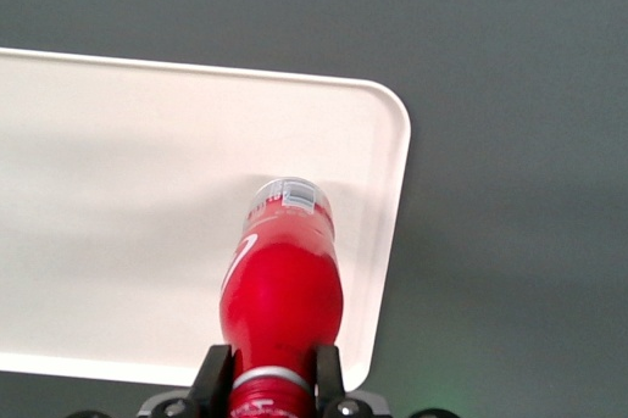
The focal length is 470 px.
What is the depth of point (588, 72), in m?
0.301
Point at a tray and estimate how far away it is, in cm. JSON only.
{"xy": [78, 188], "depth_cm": 34.1}
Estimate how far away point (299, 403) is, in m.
0.128
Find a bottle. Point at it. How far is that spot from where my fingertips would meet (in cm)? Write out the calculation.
Where the fingertips would meet: pixel (267, 371), depth ≈ 15.5 cm
Bottle: pixel (282, 291), depth ≈ 16.7 cm
Forward = object depth − fingertip depth = 16.7 − 15.5 = 1.2 cm
Right of the fingertips ≈ 0.5 cm
Down from the fingertips ≈ -2.4 cm
Total distance = √(forward² + right² + down²) = √(1.2² + 0.5² + (-2.4)²) = 2.7 cm
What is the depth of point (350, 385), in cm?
40.1
